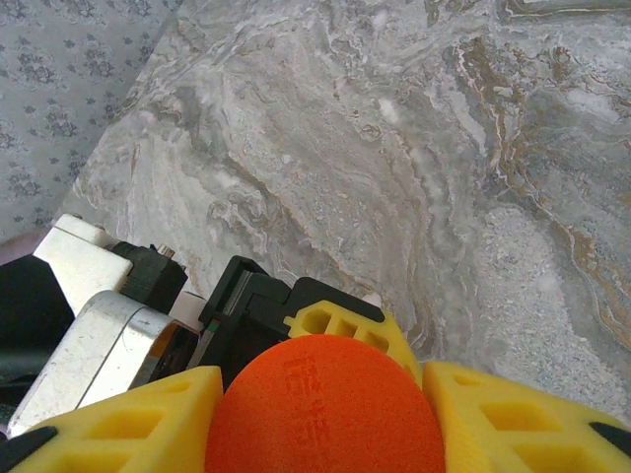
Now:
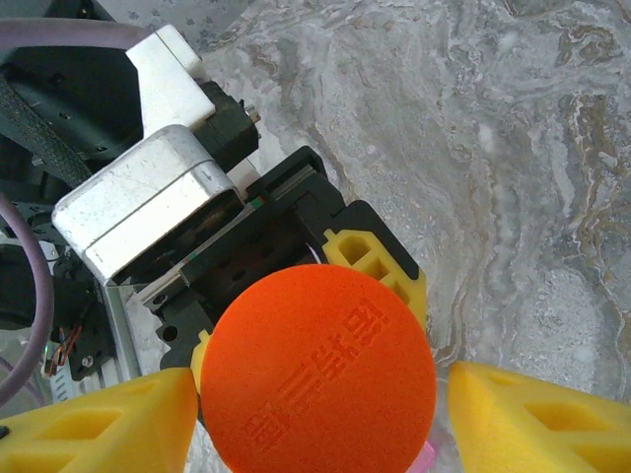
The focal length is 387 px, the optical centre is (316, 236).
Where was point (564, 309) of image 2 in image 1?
[514, 246]
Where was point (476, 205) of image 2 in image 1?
[399, 175]
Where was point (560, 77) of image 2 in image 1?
[436, 34]
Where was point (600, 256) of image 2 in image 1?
[529, 182]
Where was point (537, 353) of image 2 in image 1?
[504, 299]
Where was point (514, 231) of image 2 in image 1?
[441, 187]
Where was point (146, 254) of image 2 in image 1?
moved
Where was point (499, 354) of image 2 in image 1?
[468, 314]
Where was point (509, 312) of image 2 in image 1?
[463, 268]
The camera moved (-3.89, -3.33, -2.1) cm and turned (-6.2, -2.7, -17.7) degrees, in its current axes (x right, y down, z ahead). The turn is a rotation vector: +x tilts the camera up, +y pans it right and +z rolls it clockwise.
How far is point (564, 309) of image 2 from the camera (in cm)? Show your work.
Same point in image 1: (514, 246)
Lens distortion: small
Without the rotation = (514, 246) rotated by (6.2, 2.7, 17.7) degrees = (530, 268)
Parallax in y = 268 - 309 = -41 px
Pixels from centre = 268 - 236 = 32 px
Depth = (focal length × move down - pixels from centre × move ahead) / parallax = (387 × (-3.33) - 32 × (-2.1)) / (-41) = (-1288.71 - (-67.2)) / (-41) = -1221.51 / (-41) = 29.8 cm
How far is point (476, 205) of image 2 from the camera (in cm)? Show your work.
Same point in image 1: (399, 175)
Lens distortion: small
Without the rotation = (399, 175) rotated by (6.2, 2.7, 17.7) degrees = (442, 163)
Parallax in y = 163 - 205 = -42 px
Pixels from centre = 163 - 236 = -73 px
Depth = (focal length × move down - pixels from centre × move ahead) / parallax = (387 × (-3.33) - (-73) × (-2.1)) / (-42) = (-1288.71 - 153.3) / (-42) = -1442.01 / (-42) = 34.3 cm
